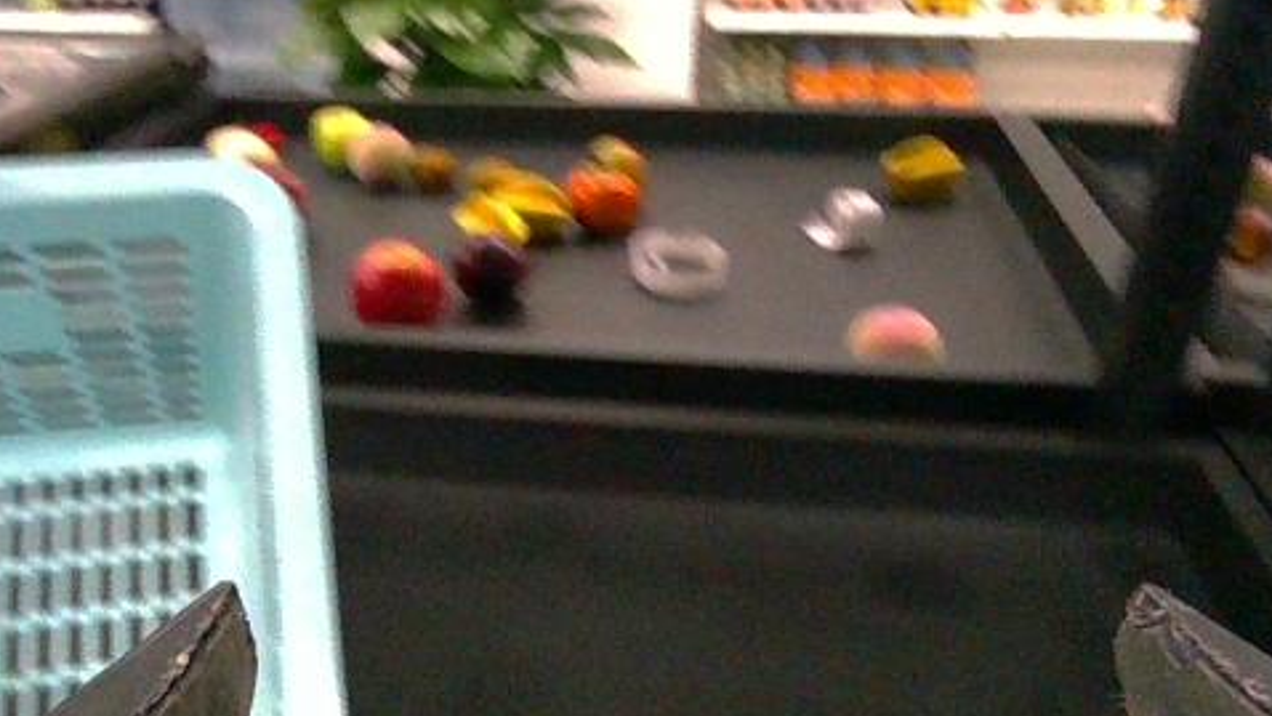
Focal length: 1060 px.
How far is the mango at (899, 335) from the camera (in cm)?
93.2
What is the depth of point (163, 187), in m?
0.408
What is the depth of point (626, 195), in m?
1.258
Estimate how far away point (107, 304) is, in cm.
44.2
